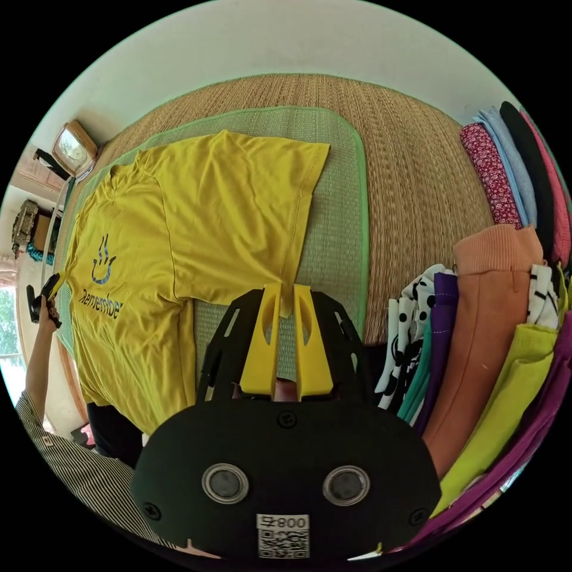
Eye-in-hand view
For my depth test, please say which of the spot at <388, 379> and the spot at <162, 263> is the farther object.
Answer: the spot at <162, 263>
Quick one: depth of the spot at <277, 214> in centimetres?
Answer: 23.2 centimeters
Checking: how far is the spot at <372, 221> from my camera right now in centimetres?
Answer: 22.1 centimeters
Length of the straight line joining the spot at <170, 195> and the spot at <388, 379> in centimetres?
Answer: 49.0 centimeters
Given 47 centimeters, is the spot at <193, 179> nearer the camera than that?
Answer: yep
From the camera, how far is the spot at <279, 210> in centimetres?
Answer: 23.1 centimeters
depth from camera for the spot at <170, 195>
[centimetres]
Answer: 25.2 centimeters
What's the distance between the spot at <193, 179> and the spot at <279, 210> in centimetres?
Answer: 19.0 centimeters
